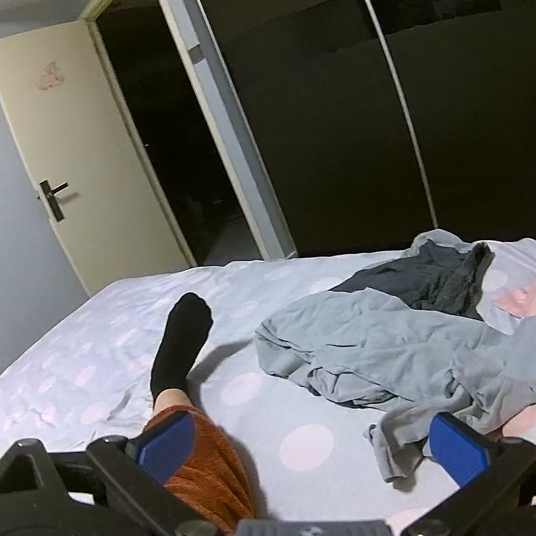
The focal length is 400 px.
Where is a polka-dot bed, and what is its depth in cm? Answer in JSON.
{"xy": [268, 389], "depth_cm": 60.2}
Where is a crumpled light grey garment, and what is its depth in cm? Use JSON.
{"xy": [406, 357], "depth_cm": 51.8}
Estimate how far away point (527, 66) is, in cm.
106.0
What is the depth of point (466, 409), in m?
0.414
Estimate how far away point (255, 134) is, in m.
1.849
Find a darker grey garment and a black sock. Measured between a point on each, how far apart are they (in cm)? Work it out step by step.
Darker grey garment: pixel (432, 278), depth ~ 60.9 cm
Black sock: pixel (181, 346), depth ~ 66.5 cm
Offset across the image ~ 43.2 cm
Depth offset = 66.5 - 60.9 = 5.6 cm
Total distance = sqrt(offset across the image**2 + depth offset**2) = sqrt(43.2**2 + 5.6**2) = 43.6 cm
